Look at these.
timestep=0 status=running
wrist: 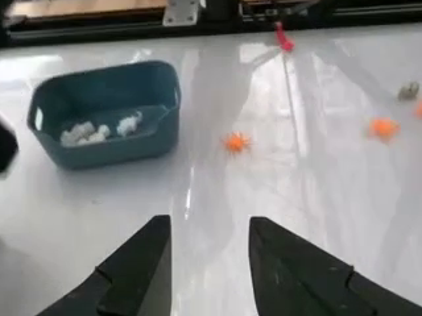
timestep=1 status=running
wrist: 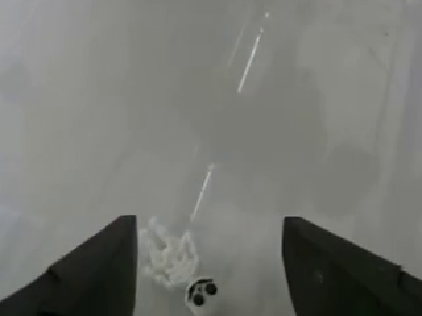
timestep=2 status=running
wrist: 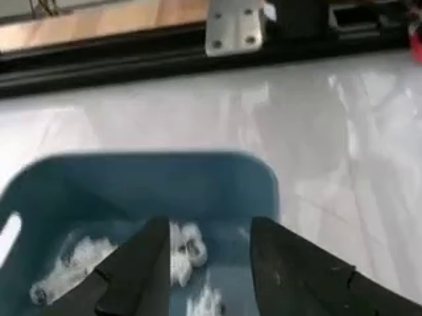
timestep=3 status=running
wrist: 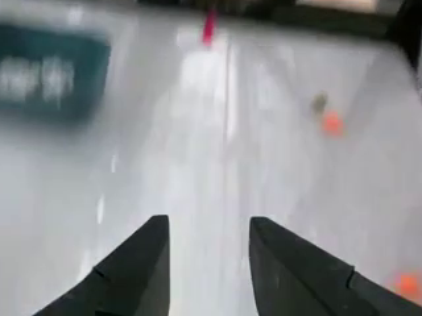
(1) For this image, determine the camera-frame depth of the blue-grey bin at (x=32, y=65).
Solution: 18.3 in
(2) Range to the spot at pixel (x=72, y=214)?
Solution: 14.1 in
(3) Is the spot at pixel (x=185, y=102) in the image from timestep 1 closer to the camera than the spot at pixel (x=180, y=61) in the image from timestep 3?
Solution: Yes
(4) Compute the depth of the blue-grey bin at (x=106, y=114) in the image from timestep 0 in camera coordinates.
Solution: 19.2 in
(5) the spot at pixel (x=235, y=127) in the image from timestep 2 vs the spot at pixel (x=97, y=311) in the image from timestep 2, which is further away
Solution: The spot at pixel (x=235, y=127) in the image from timestep 2
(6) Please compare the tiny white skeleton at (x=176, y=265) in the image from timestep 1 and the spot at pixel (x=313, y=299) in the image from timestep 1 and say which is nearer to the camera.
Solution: The spot at pixel (x=313, y=299) in the image from timestep 1
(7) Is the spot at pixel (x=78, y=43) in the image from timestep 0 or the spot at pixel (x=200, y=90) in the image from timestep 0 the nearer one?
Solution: The spot at pixel (x=200, y=90) in the image from timestep 0
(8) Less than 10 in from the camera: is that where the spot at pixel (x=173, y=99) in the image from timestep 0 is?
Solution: No
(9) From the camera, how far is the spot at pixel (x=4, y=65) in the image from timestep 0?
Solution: 23.4 in
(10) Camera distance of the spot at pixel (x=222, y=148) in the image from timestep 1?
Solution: 6.0 in
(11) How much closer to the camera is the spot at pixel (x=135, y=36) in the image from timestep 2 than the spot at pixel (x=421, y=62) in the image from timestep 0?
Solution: 4.1 in
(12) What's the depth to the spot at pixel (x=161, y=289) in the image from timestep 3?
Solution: 3.2 in
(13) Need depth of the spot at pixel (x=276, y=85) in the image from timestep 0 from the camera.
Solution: 20.4 in
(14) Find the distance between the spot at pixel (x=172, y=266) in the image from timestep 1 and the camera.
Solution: 5.2 in
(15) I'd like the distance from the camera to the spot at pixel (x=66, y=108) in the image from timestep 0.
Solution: 18.6 in
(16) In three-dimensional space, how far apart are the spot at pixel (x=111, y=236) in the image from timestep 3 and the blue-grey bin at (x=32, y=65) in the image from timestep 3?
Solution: 9.3 in
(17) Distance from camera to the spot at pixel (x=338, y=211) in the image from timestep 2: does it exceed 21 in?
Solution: No
